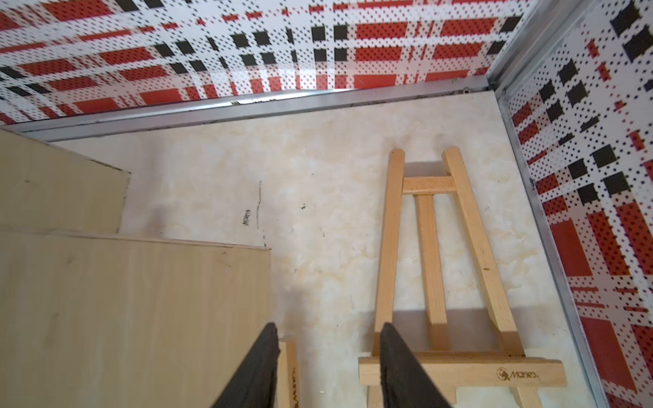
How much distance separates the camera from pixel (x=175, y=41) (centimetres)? I'd estimate 34.3 centimetres.
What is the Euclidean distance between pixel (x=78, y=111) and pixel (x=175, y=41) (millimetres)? It's about 255 millimetres.
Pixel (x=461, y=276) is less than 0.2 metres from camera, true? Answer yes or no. No.
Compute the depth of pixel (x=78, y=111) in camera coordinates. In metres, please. It's roughly 0.437 metres from the lens.
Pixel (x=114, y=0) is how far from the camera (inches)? About 11.2 inches from the camera.
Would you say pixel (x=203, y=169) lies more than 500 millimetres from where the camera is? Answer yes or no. No.
